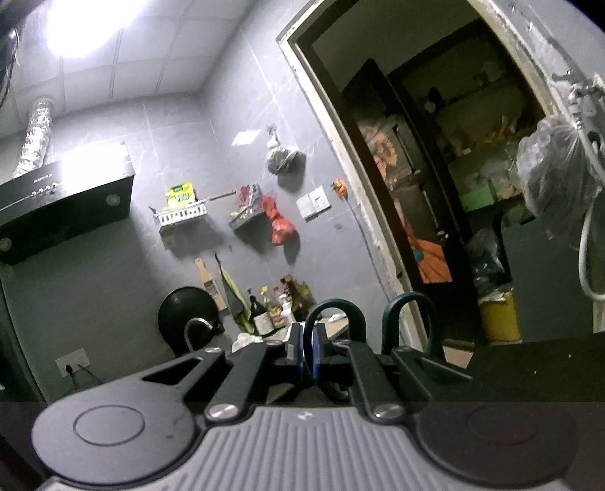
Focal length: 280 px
Next: point (x=244, y=145) or point (x=123, y=165), which is closer to the camera?
Point (x=123, y=165).
How much greater is the camera distance to point (x=159, y=209) than to point (x=387, y=227)?
About 0.29 metres.
Any idea how far point (x=502, y=315) is from point (x=387, y=227)?
About 1.12 metres.
I want to know how far point (x=230, y=285) is from the camera.
About 1.43 metres.
What's the camera's distance to point (x=502, y=315)?
About 1.44 metres.
Taking 0.6 metres as the threshold, is point (x=227, y=218) beyond it from the camera? True or false?
True.
